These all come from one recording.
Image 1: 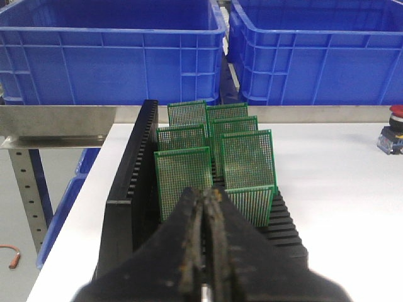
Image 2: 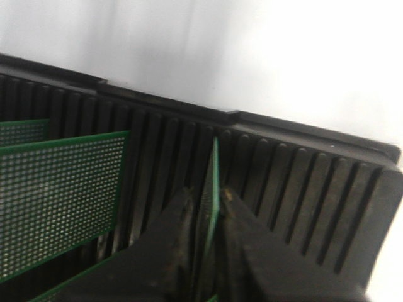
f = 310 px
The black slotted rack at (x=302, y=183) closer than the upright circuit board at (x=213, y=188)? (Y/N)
N.

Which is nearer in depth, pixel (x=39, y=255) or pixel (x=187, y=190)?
pixel (x=187, y=190)

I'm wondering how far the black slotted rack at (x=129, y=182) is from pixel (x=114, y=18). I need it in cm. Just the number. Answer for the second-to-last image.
60.8

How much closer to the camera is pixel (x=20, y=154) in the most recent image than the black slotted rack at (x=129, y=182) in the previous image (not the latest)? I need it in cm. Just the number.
15.3

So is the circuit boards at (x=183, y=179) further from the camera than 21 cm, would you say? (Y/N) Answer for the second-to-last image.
Y.

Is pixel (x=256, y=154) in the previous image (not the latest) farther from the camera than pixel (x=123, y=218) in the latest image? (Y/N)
Y.

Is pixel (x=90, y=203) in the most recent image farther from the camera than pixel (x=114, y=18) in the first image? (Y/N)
N.

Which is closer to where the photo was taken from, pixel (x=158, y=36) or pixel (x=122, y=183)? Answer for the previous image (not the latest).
pixel (x=122, y=183)

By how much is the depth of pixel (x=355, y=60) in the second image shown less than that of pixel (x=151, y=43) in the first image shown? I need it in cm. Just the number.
33.7

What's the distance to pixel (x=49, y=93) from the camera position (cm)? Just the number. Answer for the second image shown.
16.6

